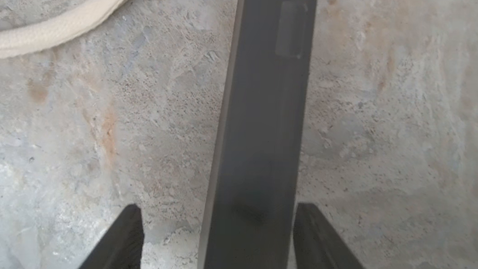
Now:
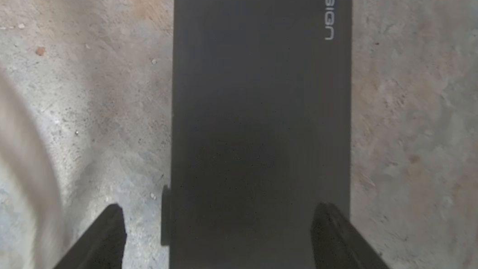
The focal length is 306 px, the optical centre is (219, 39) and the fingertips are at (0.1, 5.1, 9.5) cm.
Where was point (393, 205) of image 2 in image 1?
[317, 36]
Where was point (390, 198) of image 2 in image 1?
[314, 30]
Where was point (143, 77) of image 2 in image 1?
out of view
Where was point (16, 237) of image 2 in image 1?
[15, 39]
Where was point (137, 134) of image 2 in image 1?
out of view
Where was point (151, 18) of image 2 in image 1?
out of view
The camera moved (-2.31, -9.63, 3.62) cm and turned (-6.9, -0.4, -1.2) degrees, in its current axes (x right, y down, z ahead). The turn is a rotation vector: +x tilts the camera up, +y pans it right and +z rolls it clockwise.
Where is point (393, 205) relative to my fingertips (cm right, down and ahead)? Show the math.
Same point in image 1: (317, 36)
Lens distortion: small
Without the rotation = (317, 36) rotated by (6.9, 0.4, 1.2) degrees = (321, 1)
Disparity in y = 1 - 205 = -204 px
Pixels from centre = 1 - 39 = -38 px
Depth = (focal length * move down - pixels from centre * move ahead) / disparity = (306 * (-9.63) - (-38) * 3.62) / (-204) = (-2946.78 - (-137.56)) / (-204) = -2809.22 / (-204) = 13.8 cm
Right of the camera ~ 7.9 cm
Down from the camera ~ 7.0 cm
From the fingertips = (right, down, depth) - fingertips = (7.9, 7.0, 13.8) - (0.1, 5.1, 9.5) = (7.8, 1.9, 4.3) cm
Would the fingertips close on that exact spot? no
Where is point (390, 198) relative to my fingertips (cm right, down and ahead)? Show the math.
Same point in image 1: (314, 30)
Lens distortion: small
Without the rotation = (314, 30) rotated by (6.9, 0.4, 1.2) degrees = (318, -5)
Disparity in y = -5 - 198 = -203 px
Pixels from centre = -5 - 39 = -44 px
Depth = (focal length * move down - pixels from centre * move ahead) / disparity = (306 * (-9.63) - (-44) * 3.62) / (-203) = (-2946.78 - (-159.28)) / (-203) = -2787.5 / (-203) = 13.7 cm
Right of the camera ~ 7.7 cm
Down from the camera ~ 6.7 cm
From the fingertips = (right, down, depth) - fingertips = (7.7, 6.7, 13.7) - (0.1, 5.1, 9.5) = (7.6, 1.6, 4.2) cm
Would the fingertips close on that exact spot? no
